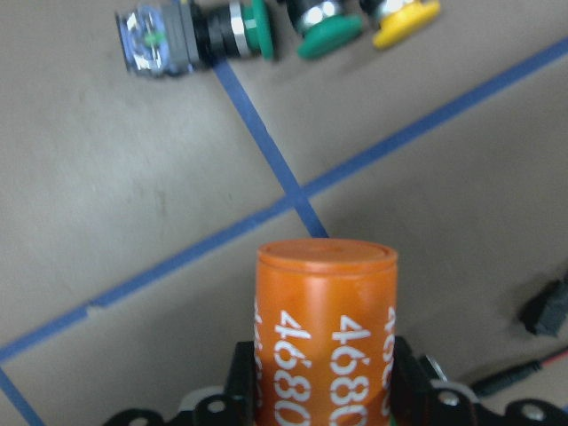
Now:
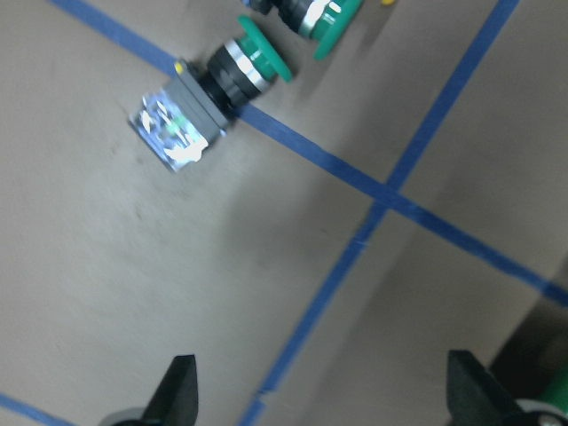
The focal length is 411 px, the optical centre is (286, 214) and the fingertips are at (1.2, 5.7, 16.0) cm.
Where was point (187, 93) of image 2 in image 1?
[178, 20]
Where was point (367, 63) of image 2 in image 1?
[341, 87]
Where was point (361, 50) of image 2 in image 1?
[340, 73]
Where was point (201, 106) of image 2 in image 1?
[184, 35]
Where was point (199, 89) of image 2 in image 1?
[190, 22]
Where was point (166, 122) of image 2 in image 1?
[147, 32]
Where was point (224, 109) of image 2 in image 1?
[202, 49]
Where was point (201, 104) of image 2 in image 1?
[185, 34]
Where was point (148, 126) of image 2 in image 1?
[131, 27]
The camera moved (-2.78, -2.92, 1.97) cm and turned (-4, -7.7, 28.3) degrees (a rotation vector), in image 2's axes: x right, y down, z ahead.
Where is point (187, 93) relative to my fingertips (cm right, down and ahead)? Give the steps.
In image 1: (178, 20)
Lens distortion: small
Corrected for the turn = (178, 20) rotated by (4, 7.7, -28.3) degrees = (147, 55)
Shift in x = 147 − 187 = -40 px
Pixels from centre = 147 − 286 = -139 px
Depth = (focal length × move right − pixels from centre × move ahead) ÷ shift = (411 × (-2.78) − (-139) × 1.97) ÷ (-40) = (-1142.58 − (-273.83)) ÷ (-40) = -868.75 ÷ (-40) = 21.7 cm
Right of the camera = (x − centre x) × depth ÷ focal length = (187 − 286) × 21.7 ÷ 411 = -5.2 cm
Down from the camera = (y − centre y) × depth ÷ focal length = (93 − 214) × 21.7 ÷ 411 = -6.4 cm
Offset = (right, down, depth) − fingertips = (-5.2, -6.4, 21.7) − (1.2, 5.7, 16.0) = (-6.4, -12.1, 5.7) cm
Between the fingers? no
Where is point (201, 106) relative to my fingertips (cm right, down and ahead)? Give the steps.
In image 1: (184, 35)
Lens distortion: small
Corrected for the turn = (184, 35) rotated by (4, 7.7, -28.3) degrees = (159, 65)
Shift in x = 159 − 201 = -42 px
Pixels from centre = 159 − 286 = -127 px
Depth = (focal length × move right − pixels from centre × move ahead) ÷ shift = (411 × (-2.78) − (-127) × 1.97) ÷ (-42) = (-1142.58 − (-250.19)) ÷ (-42) = -892.39 ÷ (-42) = 21.2 cm
Right of the camera = (x − centre x) × depth ÷ focal length = (201 − 286) × 21.2 ÷ 411 = -4.4 cm
Down from the camera = (y − centre y) × depth ÷ focal length = (106 − 214) × 21.2 ÷ 411 = -5.6 cm
Offset = (right, down, depth) − fingertips = (-4.4, -5.6, 21.2) − (1.2, 5.7, 16.0) = (-5.6, -11.3, 5.2) cm
Between the fingers? no
